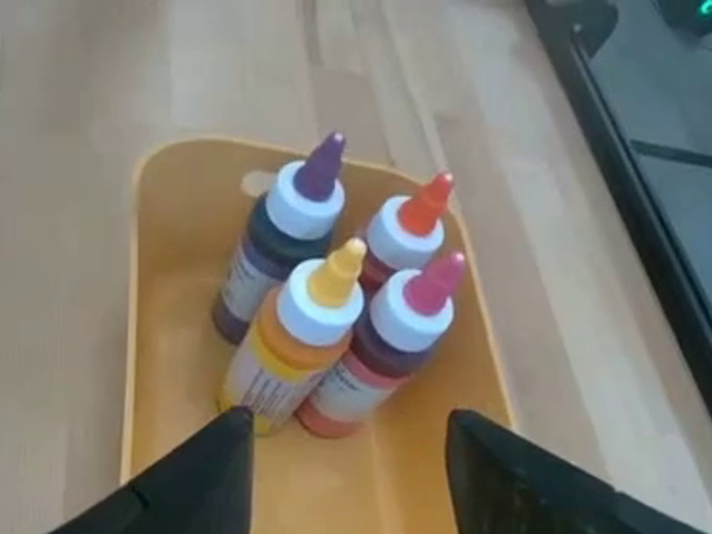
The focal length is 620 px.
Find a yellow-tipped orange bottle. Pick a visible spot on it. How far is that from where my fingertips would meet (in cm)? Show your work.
Where the fingertips would meet: pixel (352, 451), depth: about 10.9 cm
Yellow-tipped orange bottle: pixel (297, 341), depth: about 21.3 cm
Ahead = object depth - fingertip depth = 21.3 - 10.9 = 10.4 cm
Right of the fingertips: about -0.9 cm
Down from the fingertips: about -2.0 cm
Distance = sqrt(ahead^2 + right^2 + down^2) = sqrt(10.4^2 + (-0.9)^2 + (-2.0)^2) = 10.6 cm
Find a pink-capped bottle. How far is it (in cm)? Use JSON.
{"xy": [402, 326], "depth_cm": 21.6}
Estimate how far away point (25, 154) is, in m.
0.307
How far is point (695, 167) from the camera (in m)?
2.360
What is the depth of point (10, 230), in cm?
28.5
